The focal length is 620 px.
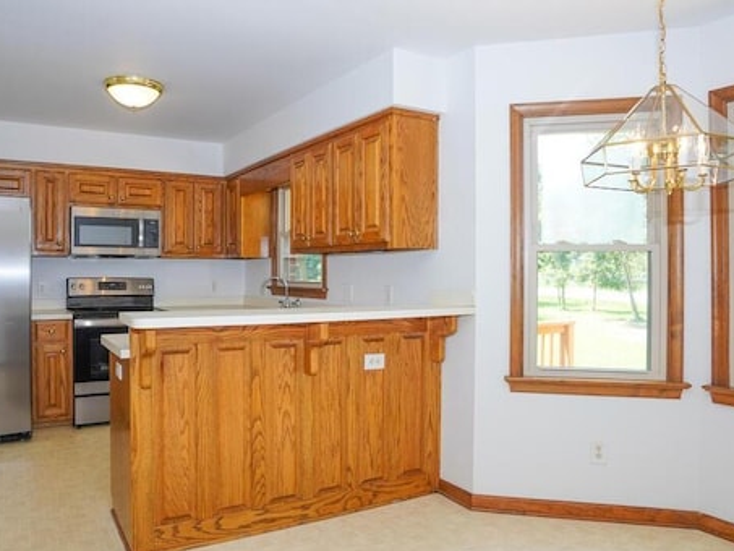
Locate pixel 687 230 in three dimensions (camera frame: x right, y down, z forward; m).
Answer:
(1.60, -0.22, 3.17)

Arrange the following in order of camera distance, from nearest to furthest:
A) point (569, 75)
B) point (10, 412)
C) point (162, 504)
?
point (162, 504)
point (569, 75)
point (10, 412)

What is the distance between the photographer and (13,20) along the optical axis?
2981 mm

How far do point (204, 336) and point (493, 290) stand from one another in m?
1.54

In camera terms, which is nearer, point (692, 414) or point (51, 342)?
point (692, 414)

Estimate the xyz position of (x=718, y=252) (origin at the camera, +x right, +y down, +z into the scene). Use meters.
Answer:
(1.71, -0.11, 3.09)

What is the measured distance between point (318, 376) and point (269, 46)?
1.82 m

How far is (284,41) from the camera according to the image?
3325 millimetres

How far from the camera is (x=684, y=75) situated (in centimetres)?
319

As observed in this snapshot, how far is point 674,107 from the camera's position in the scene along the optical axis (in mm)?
1636

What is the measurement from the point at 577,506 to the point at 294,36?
2.87 meters

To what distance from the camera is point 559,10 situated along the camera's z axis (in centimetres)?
297

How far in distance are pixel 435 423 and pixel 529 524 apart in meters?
0.73

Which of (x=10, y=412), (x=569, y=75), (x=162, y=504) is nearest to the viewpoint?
(x=162, y=504)

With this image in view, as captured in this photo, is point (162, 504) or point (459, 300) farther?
point (459, 300)

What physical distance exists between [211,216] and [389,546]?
3.83 metres

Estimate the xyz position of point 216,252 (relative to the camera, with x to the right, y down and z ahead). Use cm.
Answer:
(-144, -22, 585)

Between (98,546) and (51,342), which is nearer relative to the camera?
(98,546)

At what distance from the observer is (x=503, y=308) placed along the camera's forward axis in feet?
11.1

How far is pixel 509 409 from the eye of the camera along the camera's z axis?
3370 millimetres

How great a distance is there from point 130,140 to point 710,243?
466 cm

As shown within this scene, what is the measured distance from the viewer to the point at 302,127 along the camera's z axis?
14.4 ft

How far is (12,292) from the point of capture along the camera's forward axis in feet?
14.6
